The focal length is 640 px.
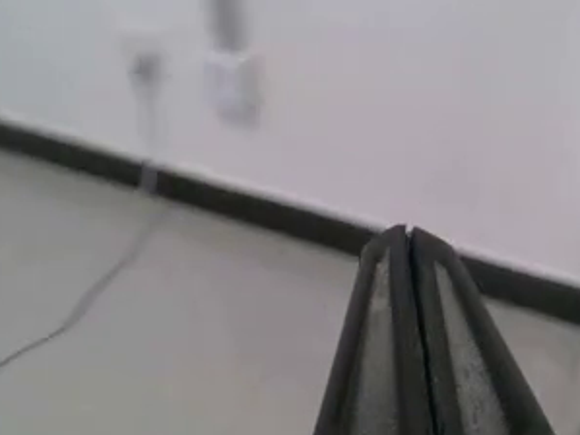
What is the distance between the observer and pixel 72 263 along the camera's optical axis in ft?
3.616

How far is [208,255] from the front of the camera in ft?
3.530

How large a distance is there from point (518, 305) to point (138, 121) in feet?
2.368

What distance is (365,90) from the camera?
0.906 meters

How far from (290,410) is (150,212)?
0.485 m

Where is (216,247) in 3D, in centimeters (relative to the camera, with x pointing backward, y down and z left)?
(-108.5, 5.3, 12.5)

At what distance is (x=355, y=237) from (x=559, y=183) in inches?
12.84

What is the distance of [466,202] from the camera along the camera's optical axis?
935mm

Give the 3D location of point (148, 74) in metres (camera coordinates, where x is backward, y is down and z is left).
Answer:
(-1.077, -0.230, 0.229)

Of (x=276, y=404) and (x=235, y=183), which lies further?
(x=235, y=183)

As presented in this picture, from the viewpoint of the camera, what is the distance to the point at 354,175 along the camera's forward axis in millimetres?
1004

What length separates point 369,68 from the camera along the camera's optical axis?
88.6cm

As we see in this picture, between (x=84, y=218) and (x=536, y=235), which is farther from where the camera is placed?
(x=84, y=218)

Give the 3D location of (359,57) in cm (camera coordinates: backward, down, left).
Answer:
(-88.3, -21.9, -9.7)

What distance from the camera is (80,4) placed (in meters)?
1.059

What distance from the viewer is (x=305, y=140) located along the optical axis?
100.8 cm

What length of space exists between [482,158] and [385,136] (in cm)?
14.6

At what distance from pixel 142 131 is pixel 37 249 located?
275 mm

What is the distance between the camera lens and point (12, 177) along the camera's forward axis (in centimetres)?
128.6

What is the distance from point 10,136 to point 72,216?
0.841 ft
